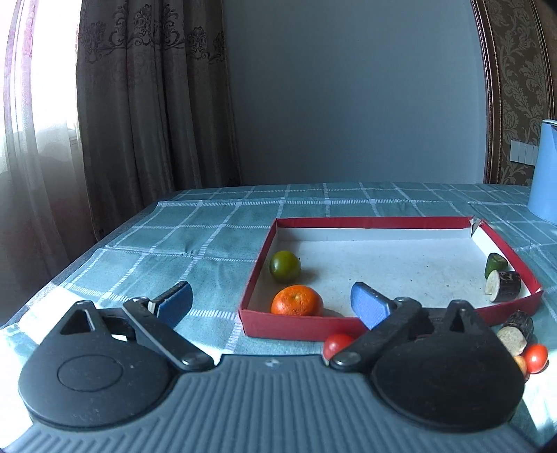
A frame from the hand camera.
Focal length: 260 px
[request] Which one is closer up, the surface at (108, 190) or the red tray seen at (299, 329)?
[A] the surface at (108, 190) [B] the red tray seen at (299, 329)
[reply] [B]
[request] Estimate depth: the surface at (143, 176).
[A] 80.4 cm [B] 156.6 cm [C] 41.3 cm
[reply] [A]
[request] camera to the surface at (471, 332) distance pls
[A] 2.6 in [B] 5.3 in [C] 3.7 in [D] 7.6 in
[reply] [A]
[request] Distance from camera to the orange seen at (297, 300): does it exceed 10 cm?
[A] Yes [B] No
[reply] [A]
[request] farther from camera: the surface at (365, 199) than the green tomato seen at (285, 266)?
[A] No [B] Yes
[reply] [B]
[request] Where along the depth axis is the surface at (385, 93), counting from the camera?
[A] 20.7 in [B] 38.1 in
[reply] [B]
